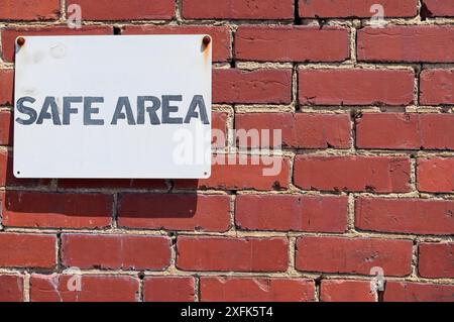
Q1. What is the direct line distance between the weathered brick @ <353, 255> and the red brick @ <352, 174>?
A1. ~0.14 metres

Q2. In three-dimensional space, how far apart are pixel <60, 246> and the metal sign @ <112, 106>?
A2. ~0.27 metres

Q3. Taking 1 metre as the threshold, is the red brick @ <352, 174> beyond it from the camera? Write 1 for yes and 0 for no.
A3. 1

